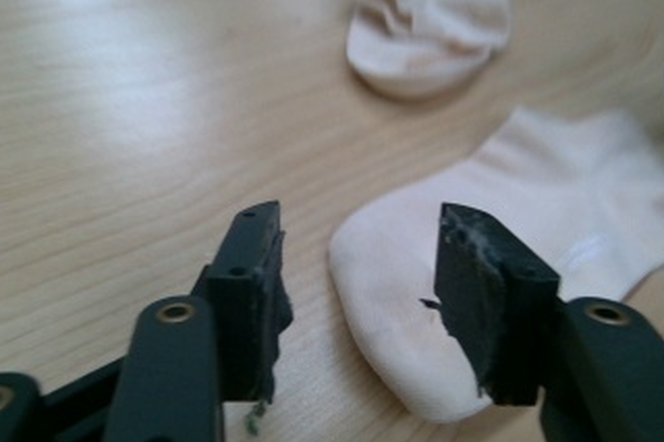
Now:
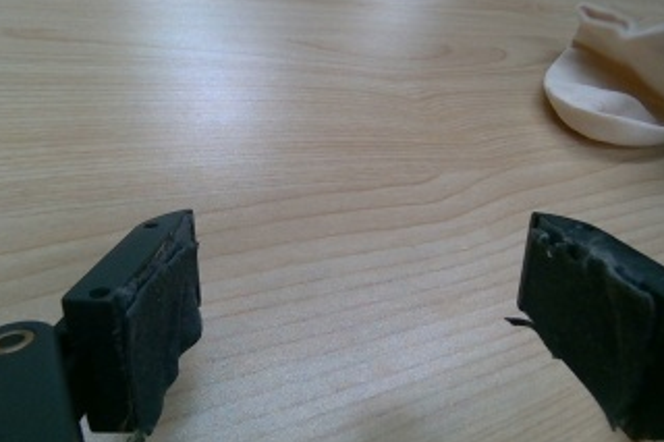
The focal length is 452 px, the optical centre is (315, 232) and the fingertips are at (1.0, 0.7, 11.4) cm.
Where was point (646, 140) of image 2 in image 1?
[455, 81]
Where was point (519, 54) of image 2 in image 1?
[312, 19]
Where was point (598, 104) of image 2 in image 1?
[404, 62]
